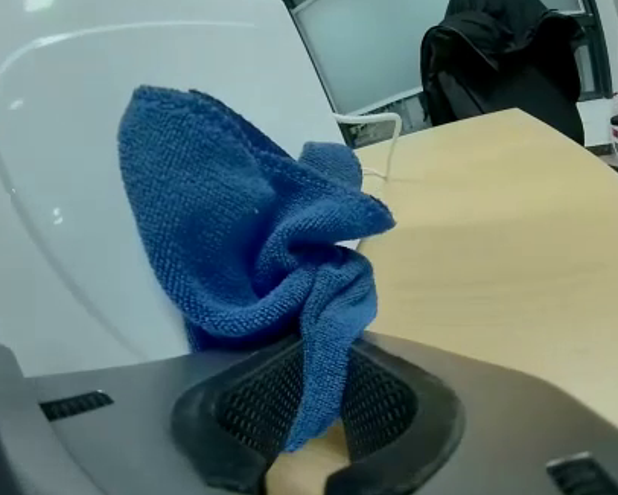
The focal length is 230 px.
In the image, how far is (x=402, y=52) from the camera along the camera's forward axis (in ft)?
5.159

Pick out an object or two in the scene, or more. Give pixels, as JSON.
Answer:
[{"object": "blue cloth", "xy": [250, 233]}]

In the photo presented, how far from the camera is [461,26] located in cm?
36.6

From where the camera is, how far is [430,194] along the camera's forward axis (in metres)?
0.292

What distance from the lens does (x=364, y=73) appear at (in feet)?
6.093

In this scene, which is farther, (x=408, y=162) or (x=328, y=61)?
(x=328, y=61)

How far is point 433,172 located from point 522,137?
190mm

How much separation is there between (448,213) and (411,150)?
0.288m

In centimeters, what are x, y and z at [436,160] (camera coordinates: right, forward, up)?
(23.1, 36.5, 15.3)

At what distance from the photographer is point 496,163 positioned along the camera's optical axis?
0.883 feet

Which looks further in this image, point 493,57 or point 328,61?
point 328,61

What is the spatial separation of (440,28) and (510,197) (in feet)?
1.828

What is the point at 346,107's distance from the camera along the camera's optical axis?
2167 millimetres

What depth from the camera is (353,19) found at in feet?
5.023

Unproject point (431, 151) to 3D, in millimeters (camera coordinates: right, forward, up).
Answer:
(248, 405, 189)

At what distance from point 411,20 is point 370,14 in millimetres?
388

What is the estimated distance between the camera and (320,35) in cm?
176.0
